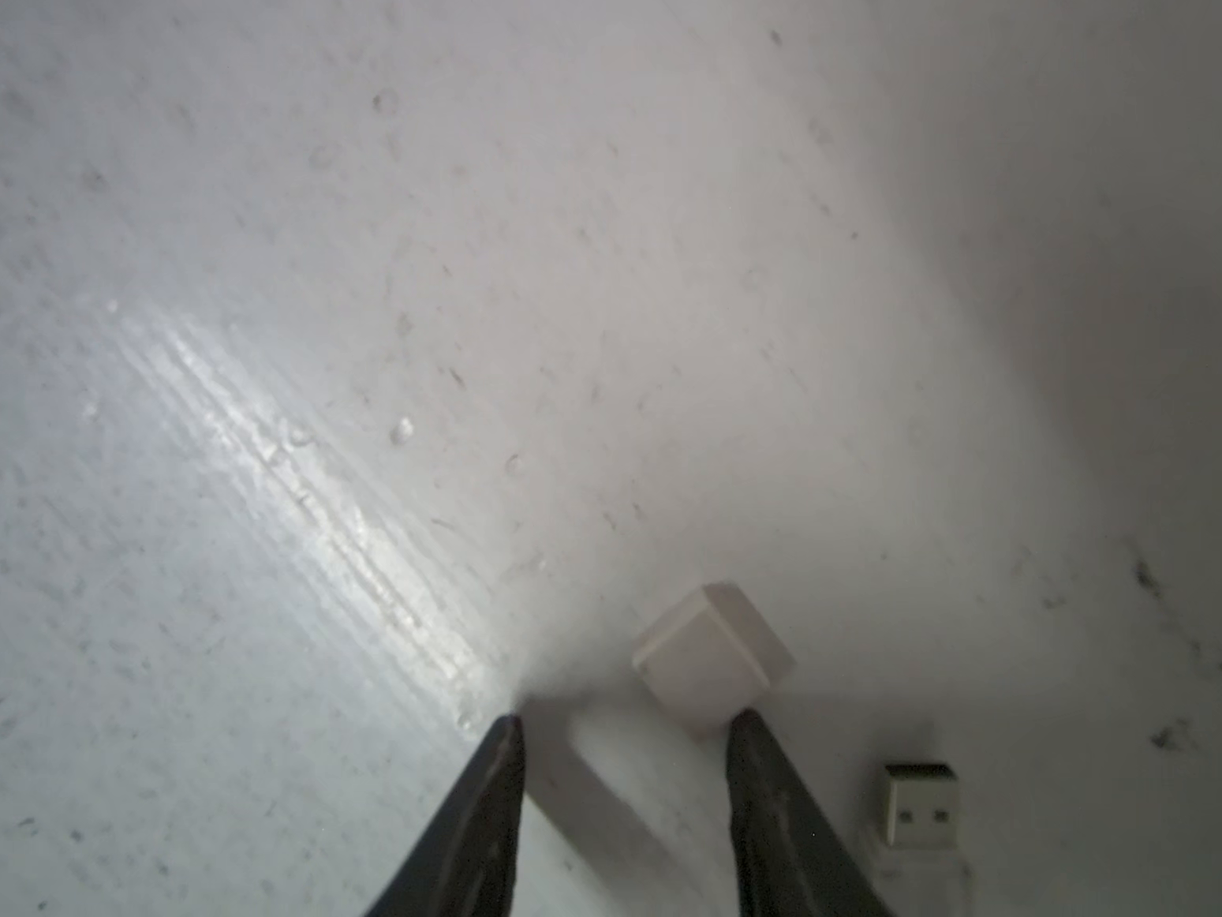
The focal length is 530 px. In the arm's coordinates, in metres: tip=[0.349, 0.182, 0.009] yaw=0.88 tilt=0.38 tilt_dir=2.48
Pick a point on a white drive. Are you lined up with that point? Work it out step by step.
White drive: at (921, 801)
Going straight down, the gripper lands at: (629, 736)
Gap right in the image ~ 0.051 m
Gap up in the image ~ -0.008 m
Image right, in the arm's axes = (cos(yaw), sin(yaw)) = (cos(0.88), sin(0.88)) = (0.637, 0.771)
Image up, in the arm's axes = (-sin(yaw), cos(yaw)) = (-0.771, 0.637)
Move = gap right * image right + gap up * image up = 0.051 * (0.637, 0.771) + (-0.008) * (-0.771, 0.637) = (0.039, 0.034) m
Target = tip + move = (0.349, 0.182) + (0.039, 0.034) = (0.388, 0.216) m
Length of the move = sqrt(0.039**2 + 0.034**2) = 0.052 m
Lined up (within 0.02 m)? 0.052 >= 0.02, so no
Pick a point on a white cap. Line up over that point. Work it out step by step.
White cap: at (710, 660)
Going straight down, the gripper lands at: (629, 736)
Gap right in the image ~ 0.014 m
Gap up in the image ~ 0.016 m
Image right, in the arm's axes = (cos(yaw), sin(yaw)) = (cos(0.88), sin(0.88)) = (0.637, 0.771)
Image up, in the arm's axes = (-sin(yaw), cos(yaw)) = (-0.771, 0.637)
Move = gap right * image right + gap up * image up = 0.014 * (0.637, 0.771) + 0.016 * (-0.771, 0.637) = (-0.003, 0.021) m
Target = tip + move = (0.349, 0.182) + (-0.003, 0.021) = (0.346, 0.203) m
Length of the move = sqrt((-0.003)**2 + 0.021**2) = 0.021 m
Already lined up (within 0.02 m)? 0.021 >= 0.02, so no
